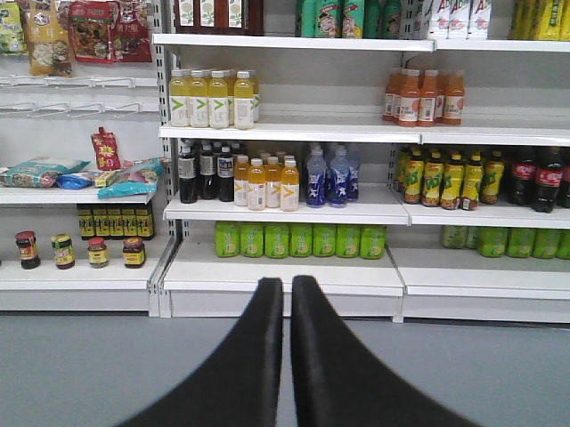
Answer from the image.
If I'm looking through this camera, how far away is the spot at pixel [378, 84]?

1.72 metres

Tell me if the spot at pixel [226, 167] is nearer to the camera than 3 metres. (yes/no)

yes

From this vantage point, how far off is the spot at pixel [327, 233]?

1.72 metres

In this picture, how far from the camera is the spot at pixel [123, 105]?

1.76 metres

